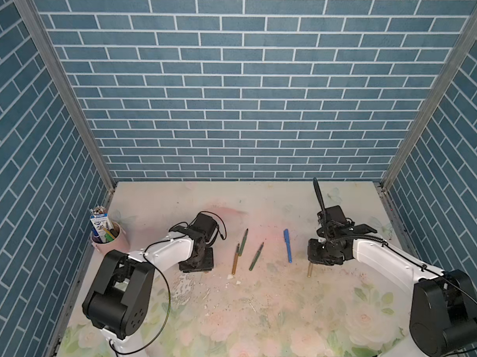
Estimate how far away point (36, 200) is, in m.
0.801
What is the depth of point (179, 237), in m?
0.654
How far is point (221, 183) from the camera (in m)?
1.255
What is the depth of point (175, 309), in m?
0.893
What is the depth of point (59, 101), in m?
0.931
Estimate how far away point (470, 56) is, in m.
0.833
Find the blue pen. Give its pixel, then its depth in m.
(287, 237), 1.056 m
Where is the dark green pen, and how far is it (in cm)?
(241, 250), 102.4 cm
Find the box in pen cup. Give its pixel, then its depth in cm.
(99, 215), 87.1 cm
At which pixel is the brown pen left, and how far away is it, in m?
(237, 255), 1.005 m
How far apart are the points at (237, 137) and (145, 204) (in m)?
0.459
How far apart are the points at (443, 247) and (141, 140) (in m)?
1.113
